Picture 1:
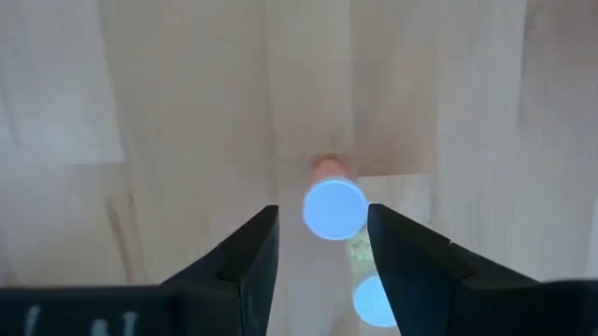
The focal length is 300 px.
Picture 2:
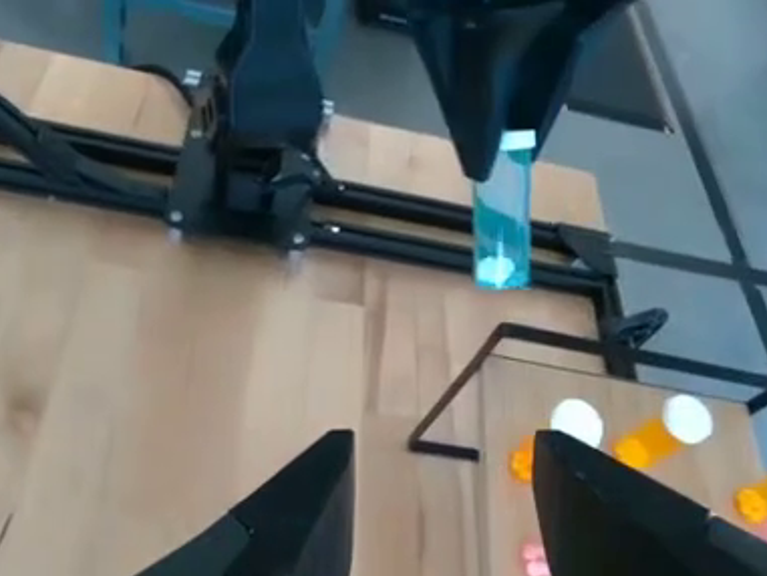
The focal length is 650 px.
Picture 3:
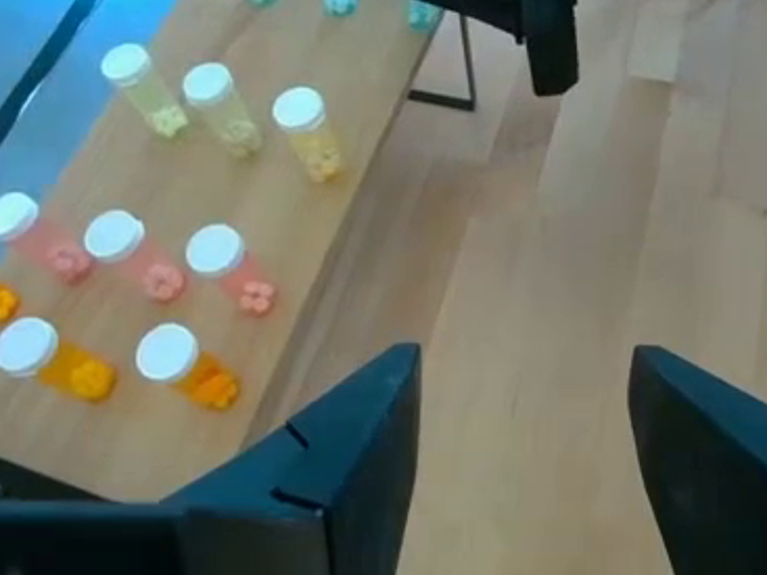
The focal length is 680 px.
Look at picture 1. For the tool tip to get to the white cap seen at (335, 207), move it 0.3 cm right, 0.3 cm up and 0.2 cm forward.
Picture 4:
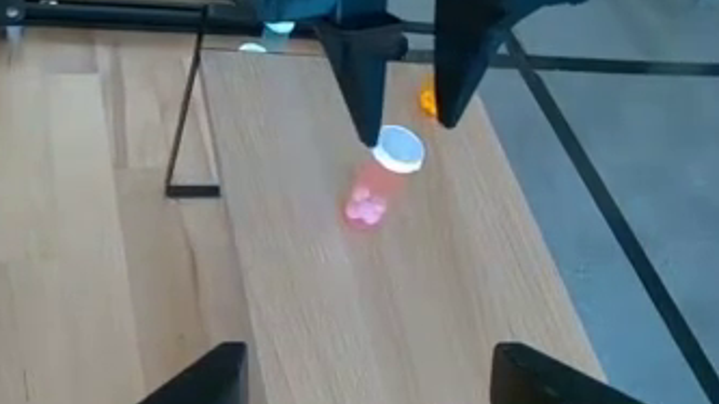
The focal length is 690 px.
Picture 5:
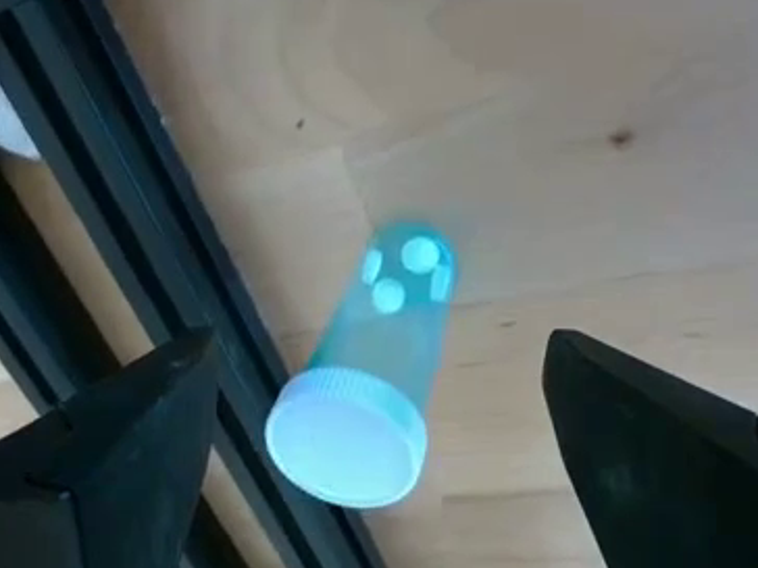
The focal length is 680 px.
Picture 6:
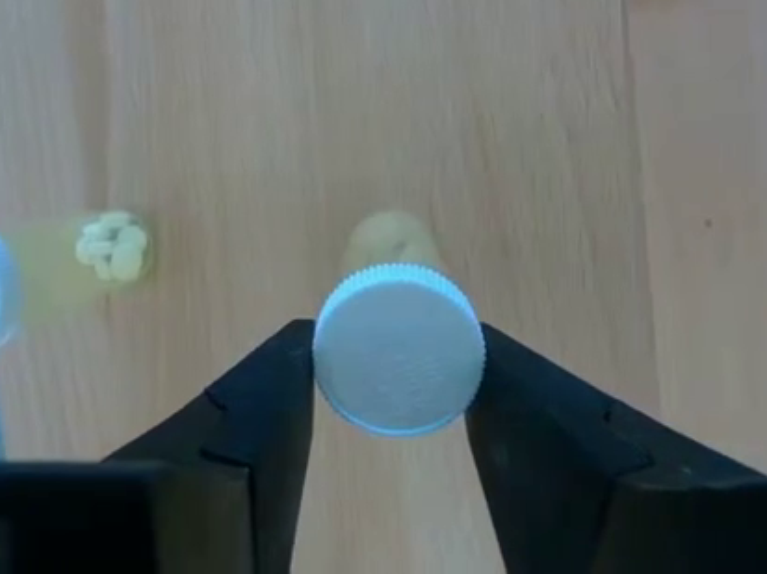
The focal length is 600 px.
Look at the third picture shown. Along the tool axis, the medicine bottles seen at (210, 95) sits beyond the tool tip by 29.0 cm.
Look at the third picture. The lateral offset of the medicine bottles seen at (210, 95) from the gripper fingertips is 15.4 cm left.
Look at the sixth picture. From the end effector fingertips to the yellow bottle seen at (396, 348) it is 2.0 cm.
